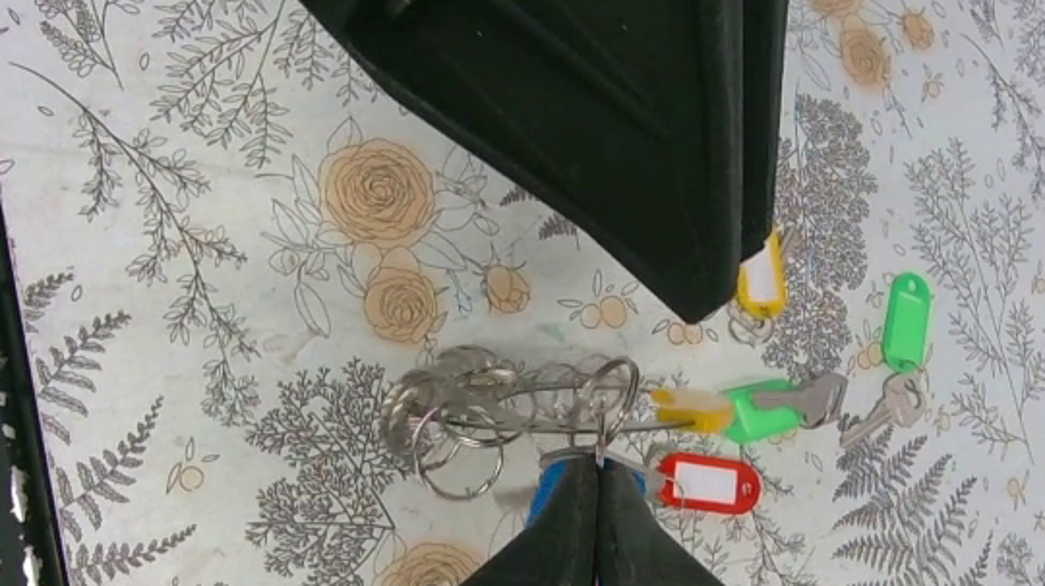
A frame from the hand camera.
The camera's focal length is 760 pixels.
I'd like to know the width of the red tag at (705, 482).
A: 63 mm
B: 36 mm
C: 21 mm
C
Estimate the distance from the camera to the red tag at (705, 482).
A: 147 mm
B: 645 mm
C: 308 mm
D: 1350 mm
C
